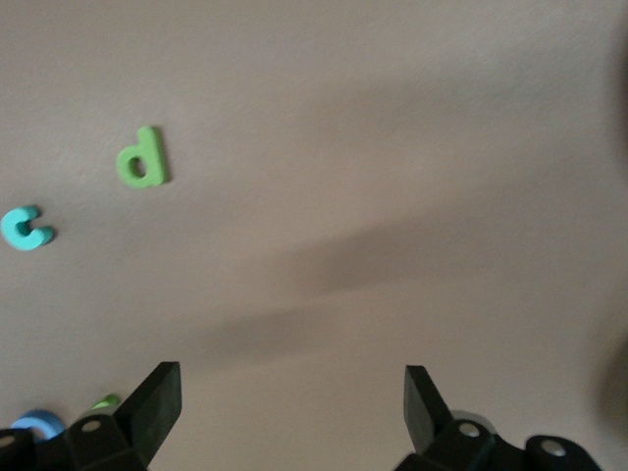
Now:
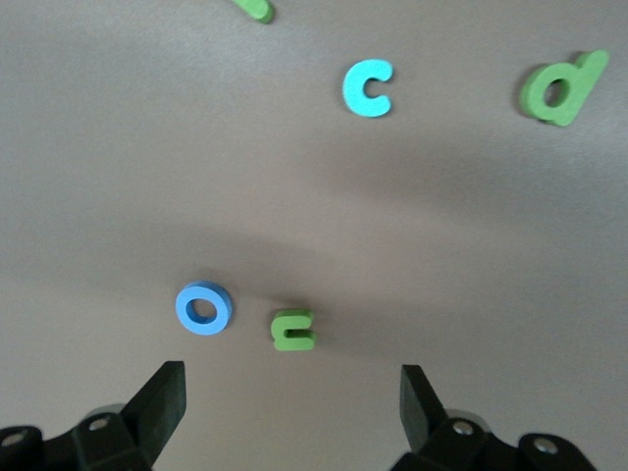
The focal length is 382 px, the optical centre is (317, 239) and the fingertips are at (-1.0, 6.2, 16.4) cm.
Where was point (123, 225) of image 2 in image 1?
out of view
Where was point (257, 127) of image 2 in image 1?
out of view
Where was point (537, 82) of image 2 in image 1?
[120, 167]
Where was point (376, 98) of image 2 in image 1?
[30, 234]
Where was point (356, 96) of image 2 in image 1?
[15, 238]
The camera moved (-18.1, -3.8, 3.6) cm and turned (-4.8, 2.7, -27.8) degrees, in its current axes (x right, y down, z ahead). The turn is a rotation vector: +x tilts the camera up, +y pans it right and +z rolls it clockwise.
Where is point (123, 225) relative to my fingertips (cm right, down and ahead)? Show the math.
In image 1: out of view, so can't triangulate
Estimated depth ~ 21.6 cm
Right of the camera = (x - centre x) * depth / focal length = (123 - 317) * 21.6 / 382 = -11.0 cm
Down from the camera = (y - centre y) * depth / focal length = (225 - 239) * 21.6 / 382 = -0.8 cm
Offset = (right, down, depth) - fingertips = (-11.0, -0.8, 21.6) - (-1.0, 6.2, 16.4) = (-10.0, -7.0, 5.2) cm
Would the fingertips close on that exact spot? no
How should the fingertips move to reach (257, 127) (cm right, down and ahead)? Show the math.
In image 1: out of view, so can't triangulate
Estimated depth ~ 19.0 cm
Right of the camera = (x - centre x) * depth / focal length = (257 - 317) * 19.0 / 382 = -3.0 cm
Down from the camera = (y - centre y) * depth / focal length = (127 - 239) * 19.0 / 382 = -5.6 cm
Offset = (right, down, depth) - fingertips = (-3.0, -5.6, 19.0) - (-1.0, 6.2, 16.4) = (-2.0, -11.8, 2.6) cm
Would the fingertips close on that exact spot? no
